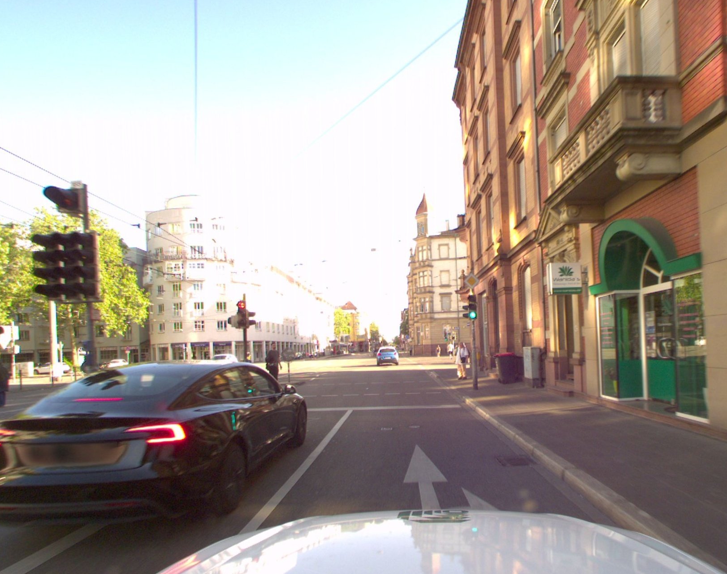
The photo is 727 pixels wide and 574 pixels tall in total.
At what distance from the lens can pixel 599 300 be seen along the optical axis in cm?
906

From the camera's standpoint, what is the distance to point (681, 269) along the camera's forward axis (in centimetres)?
606

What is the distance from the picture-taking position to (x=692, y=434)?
17.8 feet

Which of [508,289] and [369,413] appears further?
[508,289]

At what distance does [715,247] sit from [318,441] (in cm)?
663

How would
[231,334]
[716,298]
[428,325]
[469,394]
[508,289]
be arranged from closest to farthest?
[716,298], [469,394], [508,289], [428,325], [231,334]

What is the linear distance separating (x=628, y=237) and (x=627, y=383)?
2.92 meters

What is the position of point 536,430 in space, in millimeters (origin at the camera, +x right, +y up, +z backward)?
(2934, -2373, -6761)

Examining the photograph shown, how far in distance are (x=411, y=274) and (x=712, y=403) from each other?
75.4 metres

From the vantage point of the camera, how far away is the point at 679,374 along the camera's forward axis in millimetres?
6266

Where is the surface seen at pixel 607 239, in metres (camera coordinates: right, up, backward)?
(4.69, 0.92, -7.92)

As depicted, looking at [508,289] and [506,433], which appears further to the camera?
[508,289]

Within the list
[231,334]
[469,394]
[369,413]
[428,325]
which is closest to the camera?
[369,413]

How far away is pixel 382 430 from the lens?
7.99 metres

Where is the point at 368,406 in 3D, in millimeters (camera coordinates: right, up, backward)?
(185, -3126, -11276)

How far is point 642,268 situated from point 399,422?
5.88 m

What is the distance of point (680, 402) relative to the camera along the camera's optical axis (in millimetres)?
6151

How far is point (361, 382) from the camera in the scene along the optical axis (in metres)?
18.9

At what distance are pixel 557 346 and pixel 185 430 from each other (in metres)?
10.5

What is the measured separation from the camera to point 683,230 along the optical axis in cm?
621

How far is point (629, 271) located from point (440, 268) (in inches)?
2248

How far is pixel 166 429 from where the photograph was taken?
12.0ft

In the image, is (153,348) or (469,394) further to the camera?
(153,348)
